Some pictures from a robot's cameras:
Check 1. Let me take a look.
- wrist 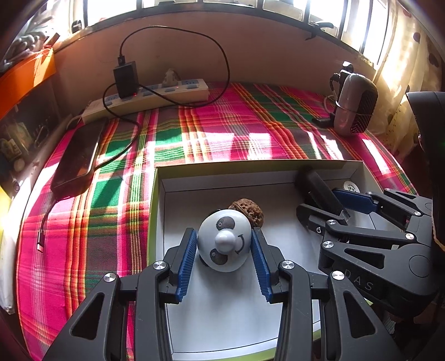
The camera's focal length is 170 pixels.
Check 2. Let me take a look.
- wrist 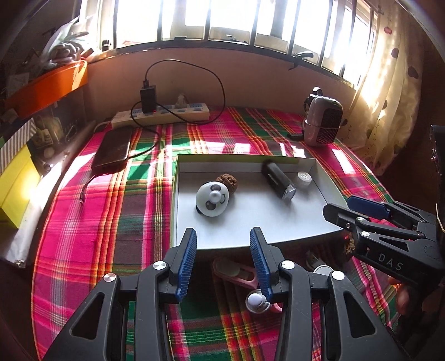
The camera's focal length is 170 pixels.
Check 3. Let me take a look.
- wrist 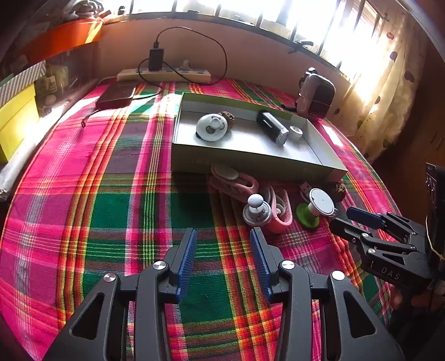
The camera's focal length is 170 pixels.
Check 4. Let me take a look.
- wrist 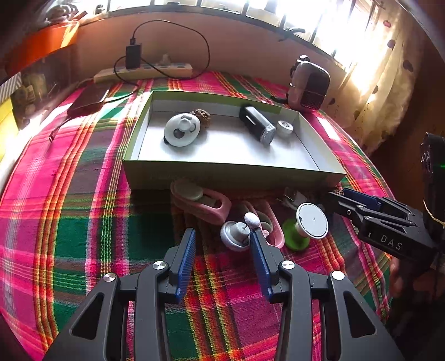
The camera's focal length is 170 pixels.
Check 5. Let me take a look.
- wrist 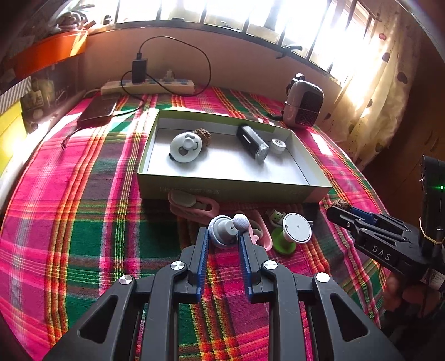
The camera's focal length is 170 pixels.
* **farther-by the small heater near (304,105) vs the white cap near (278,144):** 8.4 cm
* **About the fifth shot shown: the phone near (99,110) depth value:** 24.3 cm
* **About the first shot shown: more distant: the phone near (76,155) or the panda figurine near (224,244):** The phone
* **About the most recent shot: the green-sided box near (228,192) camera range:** 17.5 cm
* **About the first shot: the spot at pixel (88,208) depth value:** 14.1 cm
